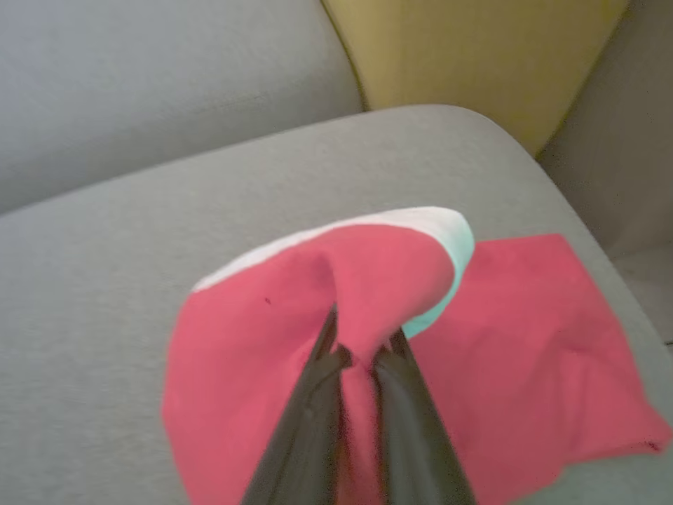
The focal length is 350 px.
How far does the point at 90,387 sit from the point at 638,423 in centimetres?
32.7

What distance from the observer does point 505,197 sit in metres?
0.279

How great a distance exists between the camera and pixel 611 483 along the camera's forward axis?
6.68 inches

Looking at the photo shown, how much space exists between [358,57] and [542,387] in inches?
17.26

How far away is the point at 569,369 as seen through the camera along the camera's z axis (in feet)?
0.600

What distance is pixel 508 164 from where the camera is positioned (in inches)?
11.96

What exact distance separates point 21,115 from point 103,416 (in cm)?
42.6

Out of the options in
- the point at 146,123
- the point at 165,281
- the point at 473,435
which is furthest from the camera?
the point at 146,123

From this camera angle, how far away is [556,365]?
185mm

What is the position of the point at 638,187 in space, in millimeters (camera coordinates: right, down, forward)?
(434, -95, 470)

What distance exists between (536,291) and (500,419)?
0.270 feet

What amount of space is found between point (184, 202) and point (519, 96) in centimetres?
42.0

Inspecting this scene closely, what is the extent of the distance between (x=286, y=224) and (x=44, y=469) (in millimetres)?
217

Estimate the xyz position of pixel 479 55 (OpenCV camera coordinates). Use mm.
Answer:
(161, -221, 391)

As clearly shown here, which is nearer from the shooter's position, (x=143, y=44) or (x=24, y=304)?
(x=24, y=304)

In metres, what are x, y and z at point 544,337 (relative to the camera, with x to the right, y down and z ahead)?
(0.121, 0.049, 0.190)

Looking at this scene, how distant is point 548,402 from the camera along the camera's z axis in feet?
0.575

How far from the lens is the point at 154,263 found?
267 mm

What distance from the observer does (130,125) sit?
0.420 m

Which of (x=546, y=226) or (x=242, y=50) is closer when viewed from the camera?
(x=546, y=226)

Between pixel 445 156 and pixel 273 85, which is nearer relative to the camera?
pixel 445 156

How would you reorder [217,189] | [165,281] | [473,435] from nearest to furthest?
[473,435], [165,281], [217,189]

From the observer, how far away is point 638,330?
21.1 cm
